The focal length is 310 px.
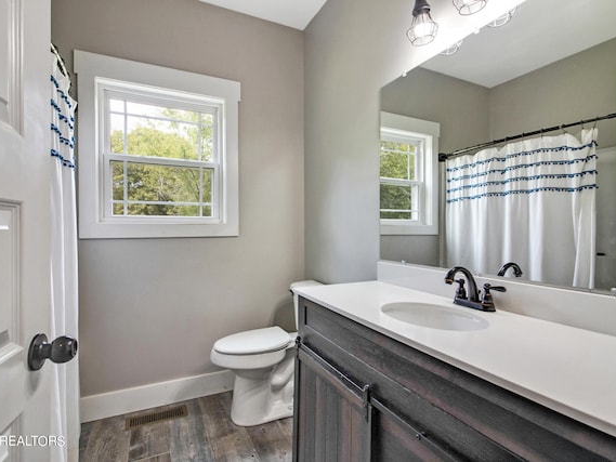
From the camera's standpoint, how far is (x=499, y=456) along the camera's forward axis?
600 mm

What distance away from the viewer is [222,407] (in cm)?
209

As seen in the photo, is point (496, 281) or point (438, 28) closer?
point (496, 281)

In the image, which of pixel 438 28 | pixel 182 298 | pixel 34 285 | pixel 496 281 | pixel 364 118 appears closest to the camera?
pixel 34 285

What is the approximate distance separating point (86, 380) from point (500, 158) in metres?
2.58

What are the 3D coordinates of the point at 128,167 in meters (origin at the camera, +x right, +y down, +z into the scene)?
(-1.22, -0.43, 2.13)

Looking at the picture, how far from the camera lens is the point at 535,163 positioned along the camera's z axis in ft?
3.50

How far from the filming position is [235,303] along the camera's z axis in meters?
2.35

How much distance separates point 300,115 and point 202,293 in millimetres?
1608

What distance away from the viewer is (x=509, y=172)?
45.4 inches

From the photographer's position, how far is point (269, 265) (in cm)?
247

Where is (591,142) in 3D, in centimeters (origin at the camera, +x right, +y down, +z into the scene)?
(84, -26, 90)

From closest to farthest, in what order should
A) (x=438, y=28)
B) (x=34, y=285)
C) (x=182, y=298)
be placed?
1. (x=34, y=285)
2. (x=438, y=28)
3. (x=182, y=298)

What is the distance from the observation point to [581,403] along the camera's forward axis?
497mm

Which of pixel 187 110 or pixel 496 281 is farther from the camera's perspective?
pixel 187 110

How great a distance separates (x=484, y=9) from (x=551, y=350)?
1.21m

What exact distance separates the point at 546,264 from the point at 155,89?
240cm

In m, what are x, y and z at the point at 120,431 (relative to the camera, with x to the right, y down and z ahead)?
(-1.11, 1.19, 1.86)

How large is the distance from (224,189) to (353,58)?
125cm

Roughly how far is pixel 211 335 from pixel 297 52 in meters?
2.34

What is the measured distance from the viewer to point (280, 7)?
226 cm

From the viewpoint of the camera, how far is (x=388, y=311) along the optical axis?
46.7 inches

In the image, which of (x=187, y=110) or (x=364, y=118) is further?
(x=187, y=110)
